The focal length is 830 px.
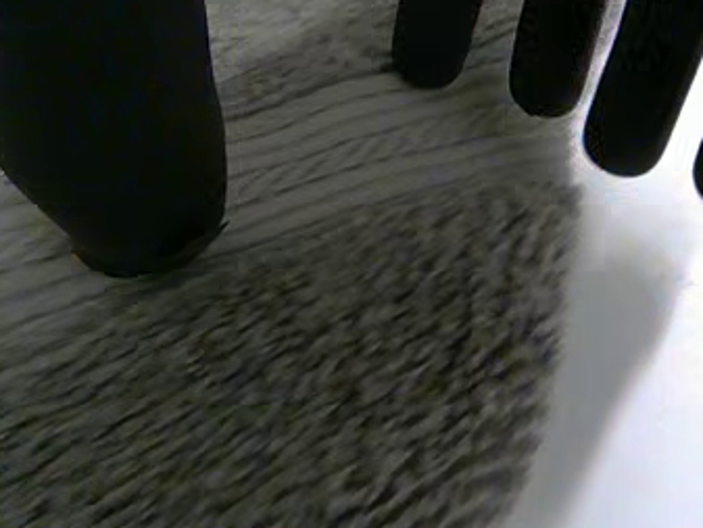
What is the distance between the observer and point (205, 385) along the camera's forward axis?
12.3 cm

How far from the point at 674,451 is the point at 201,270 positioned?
0.09 meters

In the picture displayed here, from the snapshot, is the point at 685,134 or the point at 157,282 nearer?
the point at 157,282

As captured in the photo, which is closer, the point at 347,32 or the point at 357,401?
the point at 357,401

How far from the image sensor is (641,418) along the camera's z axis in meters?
0.14

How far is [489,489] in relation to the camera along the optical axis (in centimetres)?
12.4

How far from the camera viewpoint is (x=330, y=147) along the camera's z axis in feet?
0.55

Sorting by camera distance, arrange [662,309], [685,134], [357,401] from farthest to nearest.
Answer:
[685,134], [662,309], [357,401]

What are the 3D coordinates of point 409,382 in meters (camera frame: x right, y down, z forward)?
(0.010, 0.019, 0.133)

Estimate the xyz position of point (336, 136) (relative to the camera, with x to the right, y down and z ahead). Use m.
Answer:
(-0.003, -0.026, 0.170)

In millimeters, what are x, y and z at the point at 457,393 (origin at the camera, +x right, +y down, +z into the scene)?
(18, 21, 134)

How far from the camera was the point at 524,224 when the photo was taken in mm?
168

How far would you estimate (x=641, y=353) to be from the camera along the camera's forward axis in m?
0.16

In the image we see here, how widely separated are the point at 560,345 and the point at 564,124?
72 millimetres

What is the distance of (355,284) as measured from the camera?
0.14 m

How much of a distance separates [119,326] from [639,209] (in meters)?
0.12

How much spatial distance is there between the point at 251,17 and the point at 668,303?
113 millimetres

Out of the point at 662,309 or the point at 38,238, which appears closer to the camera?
the point at 38,238

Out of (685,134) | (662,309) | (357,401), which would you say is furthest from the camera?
(685,134)

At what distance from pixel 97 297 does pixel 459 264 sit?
63 millimetres

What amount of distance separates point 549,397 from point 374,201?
0.05 metres

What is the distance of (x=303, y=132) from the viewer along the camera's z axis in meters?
0.17

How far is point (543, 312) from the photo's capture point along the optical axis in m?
0.15
